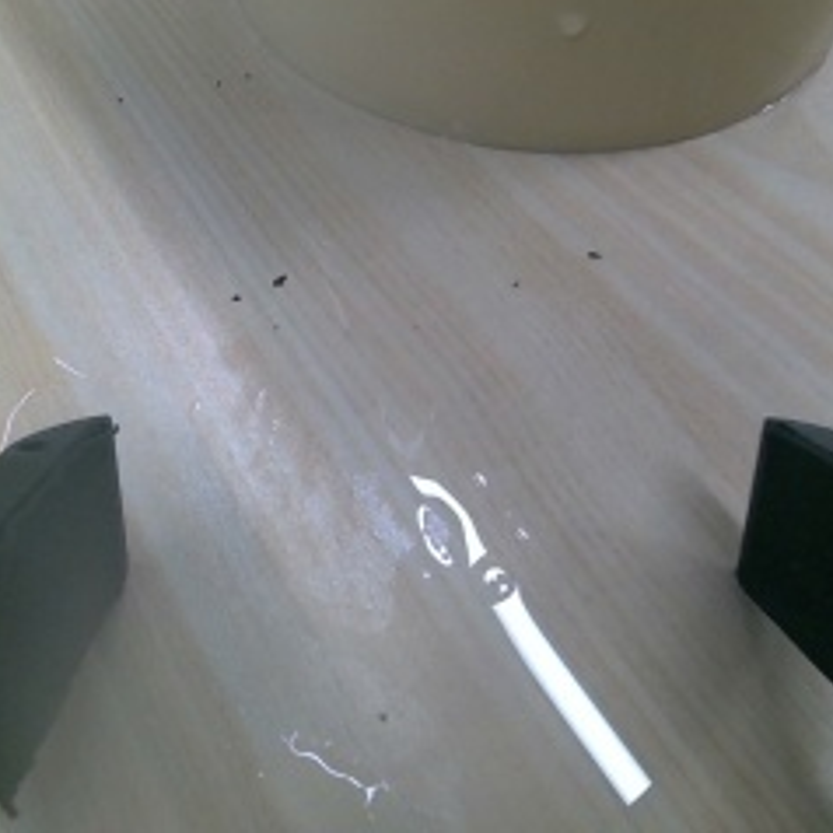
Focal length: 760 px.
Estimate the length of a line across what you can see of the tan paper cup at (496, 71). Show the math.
Actual span ~ 9.6 cm
Opposite edges: (302, 71), (810, 71)
Span in pixels = 810 - 302 = 508 px
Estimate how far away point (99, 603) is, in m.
0.09
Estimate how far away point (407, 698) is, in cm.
9.3
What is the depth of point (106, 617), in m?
0.10
